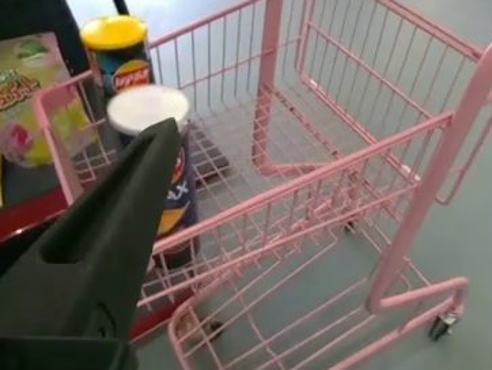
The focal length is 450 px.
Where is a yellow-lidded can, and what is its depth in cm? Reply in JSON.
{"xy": [114, 33], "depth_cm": 48.1}
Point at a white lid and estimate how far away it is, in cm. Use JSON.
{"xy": [147, 104], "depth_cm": 38.2}
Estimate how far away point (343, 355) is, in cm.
99.1
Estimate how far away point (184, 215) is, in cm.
46.8
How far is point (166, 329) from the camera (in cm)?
102.3
